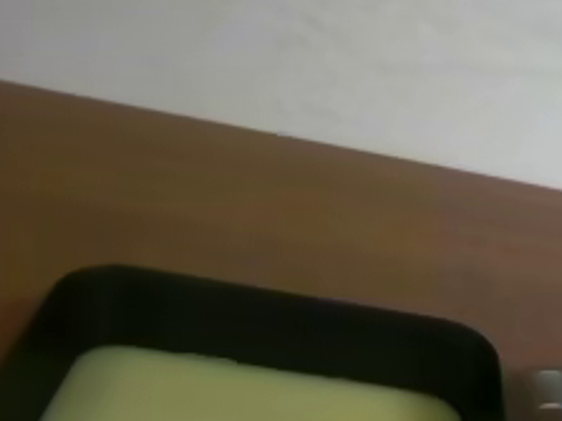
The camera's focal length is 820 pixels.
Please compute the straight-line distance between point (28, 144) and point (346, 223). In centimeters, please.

20.8

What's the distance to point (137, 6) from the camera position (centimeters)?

60.9

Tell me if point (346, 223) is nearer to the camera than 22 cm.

No.

